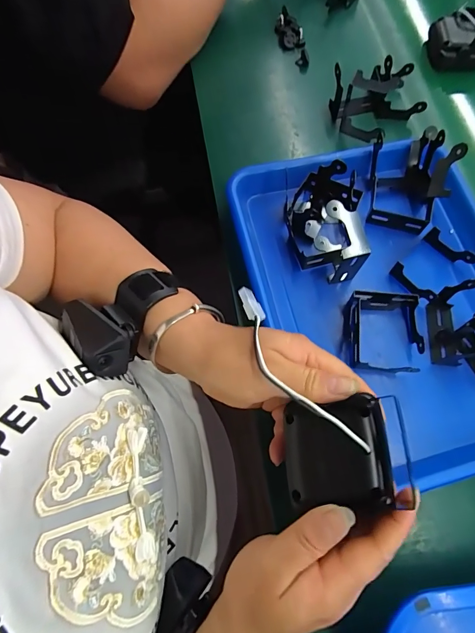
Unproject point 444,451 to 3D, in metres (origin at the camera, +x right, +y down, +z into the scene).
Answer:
(0.181, 0.116, 0.292)

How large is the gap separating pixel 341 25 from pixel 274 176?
12.17 inches

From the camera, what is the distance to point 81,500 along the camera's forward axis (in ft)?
0.724

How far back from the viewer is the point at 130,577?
0.222 m

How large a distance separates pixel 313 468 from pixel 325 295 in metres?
0.184

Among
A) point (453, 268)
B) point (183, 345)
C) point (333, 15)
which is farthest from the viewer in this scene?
point (333, 15)

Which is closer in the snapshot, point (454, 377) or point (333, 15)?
point (454, 377)

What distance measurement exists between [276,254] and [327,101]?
23.0 cm

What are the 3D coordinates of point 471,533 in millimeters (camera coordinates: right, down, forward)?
(194, 177, 276)

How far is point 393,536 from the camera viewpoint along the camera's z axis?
0.194 meters

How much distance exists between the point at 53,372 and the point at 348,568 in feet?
0.644

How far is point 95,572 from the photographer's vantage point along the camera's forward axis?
0.695ft

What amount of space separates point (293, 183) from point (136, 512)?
0.329 m

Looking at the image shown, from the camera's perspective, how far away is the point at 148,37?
1.276 ft

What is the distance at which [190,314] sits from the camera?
0.874 ft

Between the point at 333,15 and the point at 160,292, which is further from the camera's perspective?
the point at 333,15

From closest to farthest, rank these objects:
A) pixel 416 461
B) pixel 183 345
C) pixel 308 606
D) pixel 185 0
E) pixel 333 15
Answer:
pixel 308 606 < pixel 183 345 < pixel 416 461 < pixel 185 0 < pixel 333 15

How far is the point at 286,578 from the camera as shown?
0.643 feet

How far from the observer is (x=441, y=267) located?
35.4 cm

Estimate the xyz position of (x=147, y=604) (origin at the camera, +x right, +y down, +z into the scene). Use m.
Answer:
(-0.051, 0.174, 0.229)

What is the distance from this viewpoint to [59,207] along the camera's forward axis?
0.326m

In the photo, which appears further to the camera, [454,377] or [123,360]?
[454,377]

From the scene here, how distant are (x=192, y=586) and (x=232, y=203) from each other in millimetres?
321
